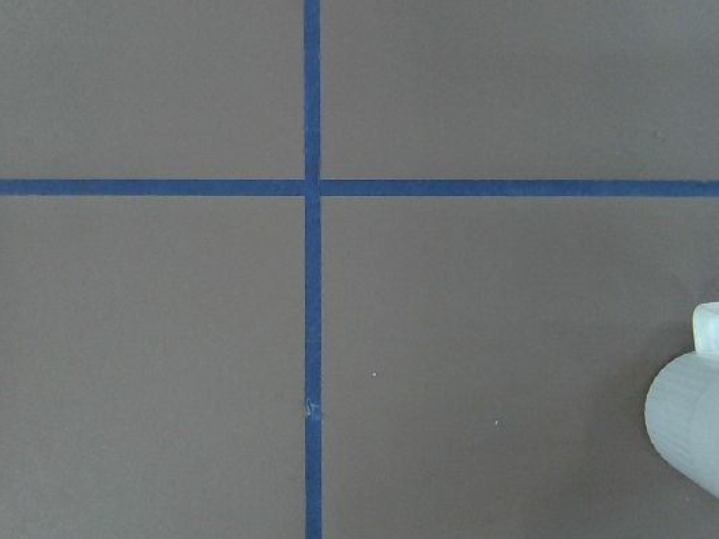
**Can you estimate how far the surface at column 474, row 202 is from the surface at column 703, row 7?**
~16.6 cm

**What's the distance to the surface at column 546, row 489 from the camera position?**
~36.9 cm

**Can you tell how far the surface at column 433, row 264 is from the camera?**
~36.6 cm

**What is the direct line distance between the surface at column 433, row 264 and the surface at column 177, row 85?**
~18.1 cm

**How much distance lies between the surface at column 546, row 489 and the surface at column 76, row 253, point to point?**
~30.8 cm

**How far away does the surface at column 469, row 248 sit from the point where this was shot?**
~36.5 cm

